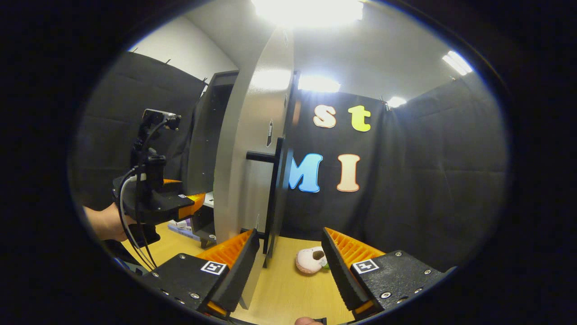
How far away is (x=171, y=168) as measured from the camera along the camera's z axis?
0.805 m

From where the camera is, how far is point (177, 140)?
2.730 ft

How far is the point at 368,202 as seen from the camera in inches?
35.48

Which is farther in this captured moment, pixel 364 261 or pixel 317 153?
pixel 317 153

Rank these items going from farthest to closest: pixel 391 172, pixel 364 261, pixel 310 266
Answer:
pixel 391 172 > pixel 310 266 > pixel 364 261

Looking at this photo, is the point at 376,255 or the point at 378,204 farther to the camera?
the point at 378,204

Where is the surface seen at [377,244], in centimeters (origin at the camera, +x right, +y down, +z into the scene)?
(60.7, 61.5, 71.8)

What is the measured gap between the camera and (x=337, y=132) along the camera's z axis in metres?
0.998

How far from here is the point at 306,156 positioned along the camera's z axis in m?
0.954

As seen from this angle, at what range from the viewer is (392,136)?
0.862 meters

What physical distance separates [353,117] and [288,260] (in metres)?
1.172

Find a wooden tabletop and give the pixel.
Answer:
(288, 288)

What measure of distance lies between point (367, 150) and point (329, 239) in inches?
40.67

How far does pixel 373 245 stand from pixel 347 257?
3.349ft

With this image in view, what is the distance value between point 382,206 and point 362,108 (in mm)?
883

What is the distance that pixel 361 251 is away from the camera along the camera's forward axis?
0.082 meters

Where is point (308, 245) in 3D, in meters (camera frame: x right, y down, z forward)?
(0.113, 0.526, 0.722)

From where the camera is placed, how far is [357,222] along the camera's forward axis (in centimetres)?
88.6
